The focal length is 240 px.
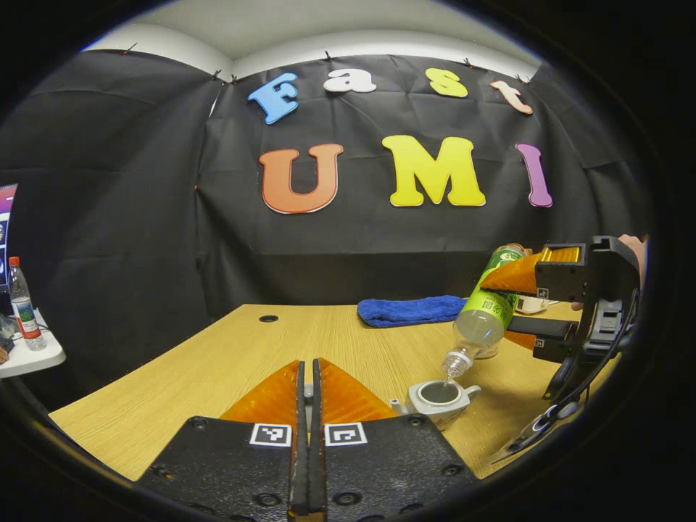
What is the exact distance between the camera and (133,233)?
491 mm

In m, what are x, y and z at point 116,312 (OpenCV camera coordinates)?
(-0.688, 0.179, 0.418)

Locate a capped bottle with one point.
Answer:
(20, 304)

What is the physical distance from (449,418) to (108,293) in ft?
2.753

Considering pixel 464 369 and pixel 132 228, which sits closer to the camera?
pixel 464 369

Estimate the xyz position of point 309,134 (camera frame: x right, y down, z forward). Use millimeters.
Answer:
(-120, -541, 744)

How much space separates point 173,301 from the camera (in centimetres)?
63.0

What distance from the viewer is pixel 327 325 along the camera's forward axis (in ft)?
1.828

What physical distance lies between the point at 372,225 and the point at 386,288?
9.05 inches

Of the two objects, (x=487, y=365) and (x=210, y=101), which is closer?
(x=487, y=365)

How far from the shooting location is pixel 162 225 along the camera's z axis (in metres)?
0.597

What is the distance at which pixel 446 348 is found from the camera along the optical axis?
1.306 ft

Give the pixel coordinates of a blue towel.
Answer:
[408, 311]

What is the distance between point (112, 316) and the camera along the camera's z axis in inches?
15.87

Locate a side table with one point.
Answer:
(33, 356)

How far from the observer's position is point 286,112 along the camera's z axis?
29.39 inches

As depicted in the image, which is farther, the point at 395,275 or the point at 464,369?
the point at 395,275

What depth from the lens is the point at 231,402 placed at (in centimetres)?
22.2

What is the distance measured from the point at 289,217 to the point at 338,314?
15.46 inches

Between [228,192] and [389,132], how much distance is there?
64.7 cm

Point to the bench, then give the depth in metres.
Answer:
[249,347], 0.400 metres
